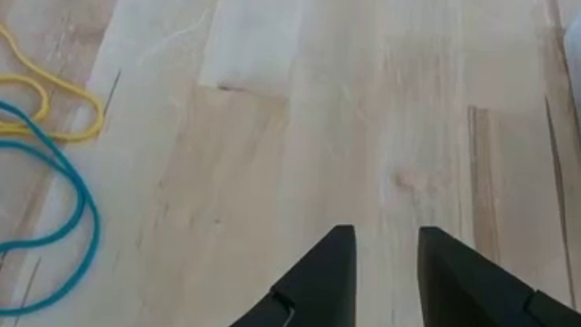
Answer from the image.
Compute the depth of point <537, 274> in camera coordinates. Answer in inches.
Point <537, 274> sits about 8 in away.
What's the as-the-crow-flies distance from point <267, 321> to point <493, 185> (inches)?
Somewhere around 8 in.
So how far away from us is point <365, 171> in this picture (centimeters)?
23 cm or so.
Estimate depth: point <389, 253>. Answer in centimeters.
Somewhere near 21 cm.
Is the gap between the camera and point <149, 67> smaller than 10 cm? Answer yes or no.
No
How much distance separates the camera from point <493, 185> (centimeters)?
I'd say 23 cm.
